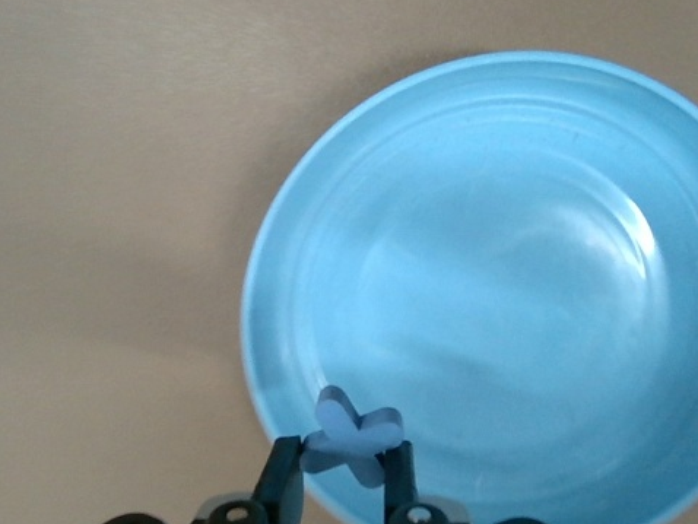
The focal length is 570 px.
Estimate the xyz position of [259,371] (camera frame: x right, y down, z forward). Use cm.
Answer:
(-3.4, 4.2, 21.6)

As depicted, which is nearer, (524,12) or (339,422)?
(339,422)

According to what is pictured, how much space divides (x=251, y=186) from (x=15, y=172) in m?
0.095

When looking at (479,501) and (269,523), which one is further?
(479,501)

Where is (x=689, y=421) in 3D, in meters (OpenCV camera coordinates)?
(0.137, 0.064, 0.218)

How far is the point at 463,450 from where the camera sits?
0.778 ft

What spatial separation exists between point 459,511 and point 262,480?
0.420 ft

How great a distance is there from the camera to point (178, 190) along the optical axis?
0.229 metres

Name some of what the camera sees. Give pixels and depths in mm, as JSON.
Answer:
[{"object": "pale blue x-shaped letter", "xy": [355, 437], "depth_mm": 144}]

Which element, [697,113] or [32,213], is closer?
[697,113]

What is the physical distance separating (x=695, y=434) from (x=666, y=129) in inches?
4.77

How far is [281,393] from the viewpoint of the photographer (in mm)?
223

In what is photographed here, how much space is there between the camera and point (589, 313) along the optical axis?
0.729ft

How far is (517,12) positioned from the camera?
0.206 m

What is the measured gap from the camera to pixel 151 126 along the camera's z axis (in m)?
0.224

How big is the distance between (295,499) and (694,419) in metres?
0.168

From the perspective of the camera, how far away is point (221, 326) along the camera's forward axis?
24.0cm

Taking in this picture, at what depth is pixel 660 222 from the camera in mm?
209
